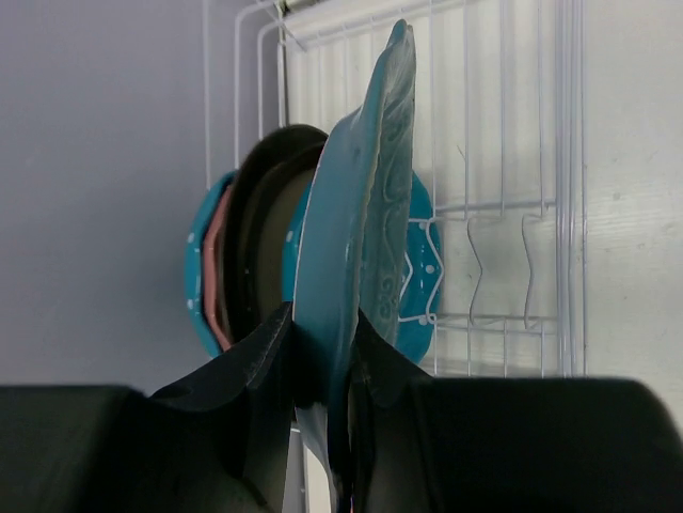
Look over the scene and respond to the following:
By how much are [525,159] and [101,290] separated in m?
0.371

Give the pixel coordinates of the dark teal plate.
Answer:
(368,213)

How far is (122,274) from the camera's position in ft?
1.123

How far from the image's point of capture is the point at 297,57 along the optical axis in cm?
47.6

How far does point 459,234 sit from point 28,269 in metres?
0.347

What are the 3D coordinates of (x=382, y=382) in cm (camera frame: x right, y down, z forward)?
(0.8, 2.2, 7.8)

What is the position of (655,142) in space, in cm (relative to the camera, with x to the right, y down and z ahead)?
(24.6, -9.3, 31.9)

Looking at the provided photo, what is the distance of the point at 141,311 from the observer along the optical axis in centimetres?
35.7

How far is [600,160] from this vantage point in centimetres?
33.7

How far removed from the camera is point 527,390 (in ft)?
0.109

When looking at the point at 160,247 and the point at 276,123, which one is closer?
the point at 160,247

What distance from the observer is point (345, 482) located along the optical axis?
4.07 inches

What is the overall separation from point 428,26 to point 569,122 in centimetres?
16.4

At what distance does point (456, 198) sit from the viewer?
15.50 inches

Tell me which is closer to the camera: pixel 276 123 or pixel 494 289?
pixel 494 289

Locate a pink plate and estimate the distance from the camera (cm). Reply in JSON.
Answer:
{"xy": [211, 267], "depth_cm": 27.4}

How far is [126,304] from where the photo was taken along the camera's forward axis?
0.345m

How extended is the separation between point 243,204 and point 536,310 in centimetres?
26.5

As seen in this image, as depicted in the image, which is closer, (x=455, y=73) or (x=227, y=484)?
(x=227, y=484)
